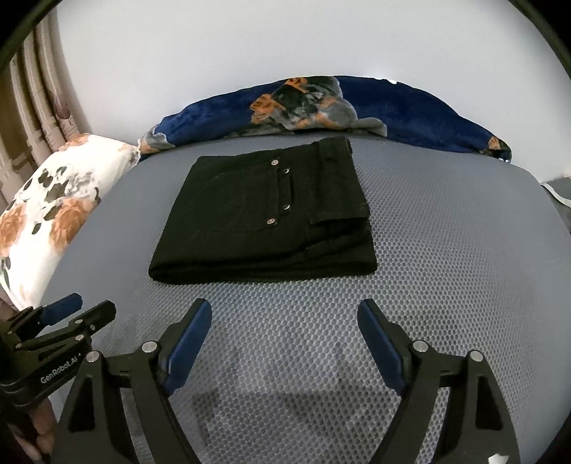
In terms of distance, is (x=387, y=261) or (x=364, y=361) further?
(x=387, y=261)

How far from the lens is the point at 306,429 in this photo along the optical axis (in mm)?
128

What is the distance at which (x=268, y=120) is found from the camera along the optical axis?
0.424 metres

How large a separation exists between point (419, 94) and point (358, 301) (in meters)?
0.453

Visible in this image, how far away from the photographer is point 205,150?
468 mm

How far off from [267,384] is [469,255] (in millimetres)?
265

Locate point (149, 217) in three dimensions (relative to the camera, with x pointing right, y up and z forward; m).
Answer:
(-0.238, 0.043, 0.334)

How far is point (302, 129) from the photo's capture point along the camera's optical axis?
0.449 metres

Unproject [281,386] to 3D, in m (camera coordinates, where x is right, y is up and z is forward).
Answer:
(-0.003, -0.120, 0.156)

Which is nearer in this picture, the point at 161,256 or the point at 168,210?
the point at 161,256

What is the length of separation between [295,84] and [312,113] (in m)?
0.078

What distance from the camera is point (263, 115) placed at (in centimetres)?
41.5

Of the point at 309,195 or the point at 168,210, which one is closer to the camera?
the point at 309,195

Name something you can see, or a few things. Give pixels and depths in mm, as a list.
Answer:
- navy blanket (410, 111): 331 mm
- white wall (250, 54): 381 mm

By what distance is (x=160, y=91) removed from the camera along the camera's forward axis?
1.569 ft

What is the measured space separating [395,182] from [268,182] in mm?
193

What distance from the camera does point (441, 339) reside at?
0.154 metres

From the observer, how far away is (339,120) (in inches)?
14.99
